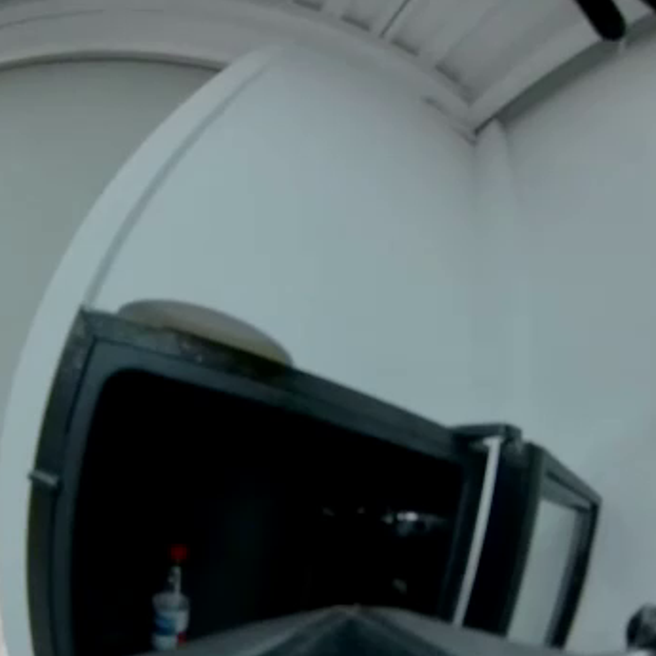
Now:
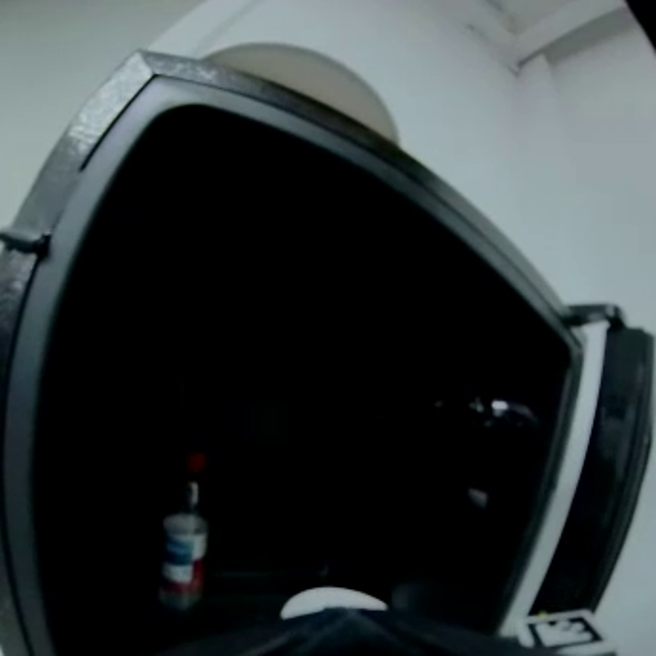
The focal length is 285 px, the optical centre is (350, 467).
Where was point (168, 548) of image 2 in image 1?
[155, 622]
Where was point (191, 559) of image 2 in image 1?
[175, 632]
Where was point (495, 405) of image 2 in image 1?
[404, 517]
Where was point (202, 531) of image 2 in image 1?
[184, 608]
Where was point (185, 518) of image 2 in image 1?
[170, 595]
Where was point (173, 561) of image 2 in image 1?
[160, 633]
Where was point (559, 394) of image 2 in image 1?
[457, 504]
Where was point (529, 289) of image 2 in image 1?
[409, 437]
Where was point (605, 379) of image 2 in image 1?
[498, 484]
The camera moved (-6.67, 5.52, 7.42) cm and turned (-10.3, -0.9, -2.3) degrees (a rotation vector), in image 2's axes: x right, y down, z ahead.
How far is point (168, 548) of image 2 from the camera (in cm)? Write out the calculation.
Same point in image 1: (155, 622)
Lens distortion: too large to triangulate
Depth by eye ≈ 31.8 cm
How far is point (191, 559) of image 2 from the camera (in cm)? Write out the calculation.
Same point in image 1: (175, 632)
Lens distortion: too large to triangulate
Depth by eye ≈ 33.1 cm
